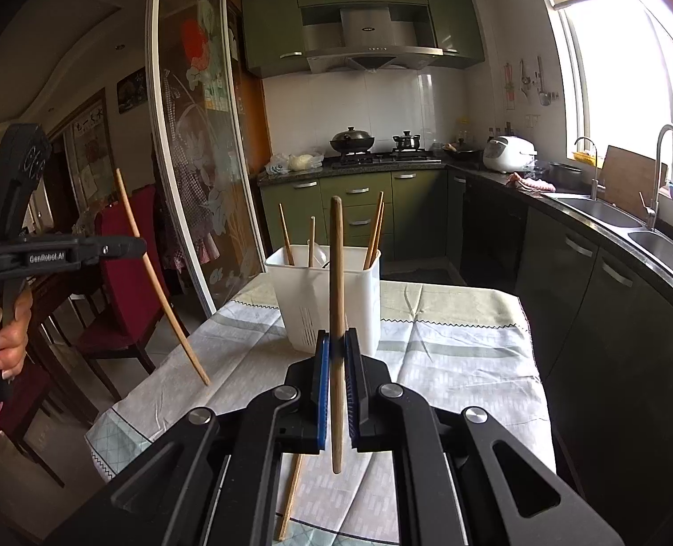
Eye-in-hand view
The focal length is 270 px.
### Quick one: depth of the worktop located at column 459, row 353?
0.368 metres

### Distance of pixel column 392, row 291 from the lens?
0.538 metres

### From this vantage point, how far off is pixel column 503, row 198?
1.031 metres

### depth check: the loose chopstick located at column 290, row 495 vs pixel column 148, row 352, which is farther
pixel column 148, row 352

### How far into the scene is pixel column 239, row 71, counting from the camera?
1.401 metres

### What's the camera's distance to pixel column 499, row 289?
1.188 metres

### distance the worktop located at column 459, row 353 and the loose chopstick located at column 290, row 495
0.300 metres

